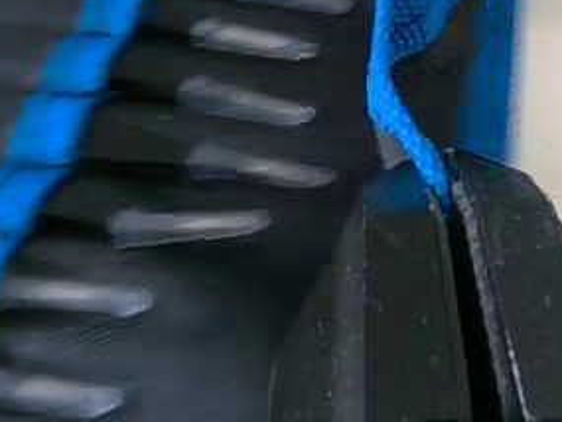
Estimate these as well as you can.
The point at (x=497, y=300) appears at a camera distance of 65 millimetres.
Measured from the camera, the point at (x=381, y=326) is 63 millimetres away.
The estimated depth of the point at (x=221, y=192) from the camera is 147 millimetres.
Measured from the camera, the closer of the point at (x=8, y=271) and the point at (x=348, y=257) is the point at (x=348, y=257).
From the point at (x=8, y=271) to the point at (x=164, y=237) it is 27 millimetres.
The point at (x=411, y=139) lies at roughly 89 millimetres from the camera.
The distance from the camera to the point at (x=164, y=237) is 143 millimetres.
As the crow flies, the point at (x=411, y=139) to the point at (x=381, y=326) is 32 millimetres.
